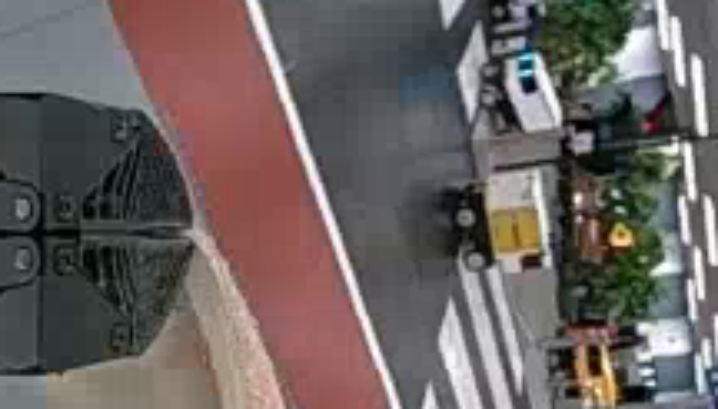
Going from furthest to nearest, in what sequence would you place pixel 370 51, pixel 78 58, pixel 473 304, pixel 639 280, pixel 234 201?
pixel 639 280
pixel 473 304
pixel 370 51
pixel 234 201
pixel 78 58

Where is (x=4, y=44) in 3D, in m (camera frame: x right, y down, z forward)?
(-0.799, -0.362, 1.736)

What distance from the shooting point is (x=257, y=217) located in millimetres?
2716

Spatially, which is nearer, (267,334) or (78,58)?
(78,58)

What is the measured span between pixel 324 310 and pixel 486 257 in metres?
2.81

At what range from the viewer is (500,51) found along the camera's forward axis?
8.85 meters

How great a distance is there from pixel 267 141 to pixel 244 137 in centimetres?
17.7

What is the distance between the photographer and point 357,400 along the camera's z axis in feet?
10.83

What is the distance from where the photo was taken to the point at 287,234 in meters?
2.90

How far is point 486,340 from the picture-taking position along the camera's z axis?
19.670ft

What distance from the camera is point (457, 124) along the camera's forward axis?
20.529 feet

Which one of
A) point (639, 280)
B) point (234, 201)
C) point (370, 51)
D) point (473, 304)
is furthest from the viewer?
point (639, 280)

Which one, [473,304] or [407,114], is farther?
[473,304]

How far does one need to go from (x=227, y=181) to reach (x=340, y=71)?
1.40m

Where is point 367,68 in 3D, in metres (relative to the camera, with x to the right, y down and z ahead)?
(0.061, -0.784, 4.206)

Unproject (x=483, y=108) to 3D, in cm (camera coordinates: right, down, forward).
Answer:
(132.7, -101.3, 754.0)

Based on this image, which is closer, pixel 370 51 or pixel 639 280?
pixel 370 51

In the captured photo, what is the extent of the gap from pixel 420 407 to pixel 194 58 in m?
2.50

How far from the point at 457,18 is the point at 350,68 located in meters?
3.39

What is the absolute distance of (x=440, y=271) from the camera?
197.88 inches

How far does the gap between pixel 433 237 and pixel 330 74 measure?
1.74 metres

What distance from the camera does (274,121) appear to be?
9.714 feet

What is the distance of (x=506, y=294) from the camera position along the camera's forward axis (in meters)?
7.10
